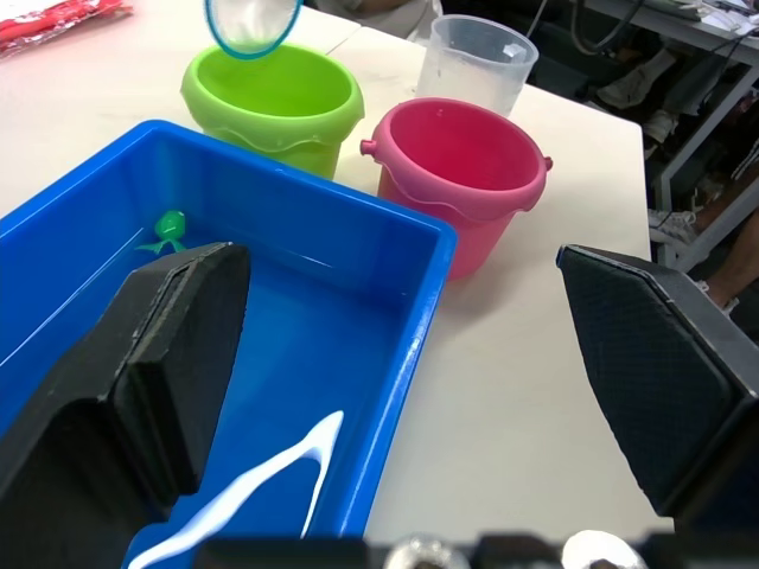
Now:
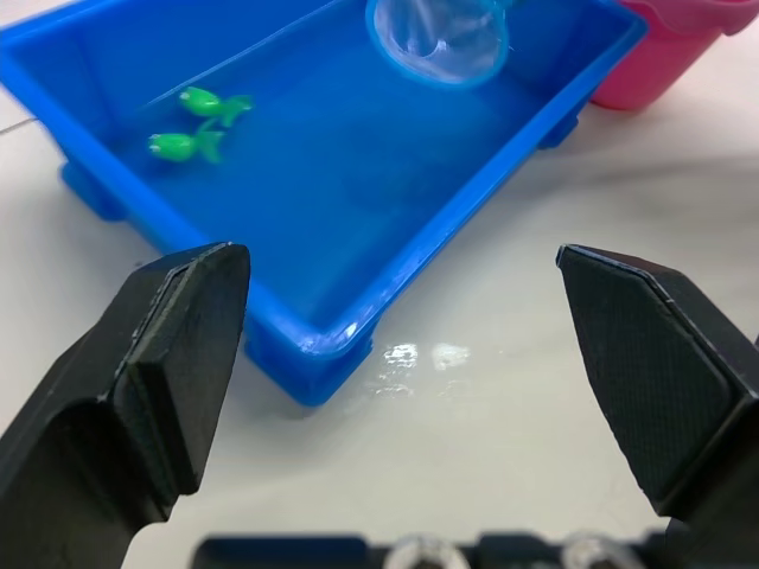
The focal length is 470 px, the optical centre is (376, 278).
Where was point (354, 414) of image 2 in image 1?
out of view
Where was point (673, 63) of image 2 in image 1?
[485, 241]
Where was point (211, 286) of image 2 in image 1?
on the gripper
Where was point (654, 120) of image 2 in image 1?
[484, 278]
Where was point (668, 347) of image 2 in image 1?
on the gripper
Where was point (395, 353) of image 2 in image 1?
out of view
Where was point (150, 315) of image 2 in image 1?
on the gripper
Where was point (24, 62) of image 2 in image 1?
out of view
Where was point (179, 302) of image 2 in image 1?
on the gripper
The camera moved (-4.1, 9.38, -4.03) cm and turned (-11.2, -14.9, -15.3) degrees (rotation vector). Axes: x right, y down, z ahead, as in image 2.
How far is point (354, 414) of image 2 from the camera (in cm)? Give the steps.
In image 1: out of view, so can't triangulate
Estimated depth ≈ 22.3 cm
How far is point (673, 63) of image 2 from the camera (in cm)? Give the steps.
In image 1: (485, 241)
Lens distortion: small
Without the rotation = (485, 241) rotated by (11.2, 14.9, 15.3) degrees = (651, 190)
Disparity in y = 190 − 63 = 127 px
Pixels from centre = 190 − 278 = -88 px
Depth = (focal length × move down − pixels from centre × move ahead) / disparity = (470 × 9.38 − (-88) × (-4.03)) / 127 = (4408.6 − 354.64) / 127 = 4053.96 / 127 = 31.9 cm
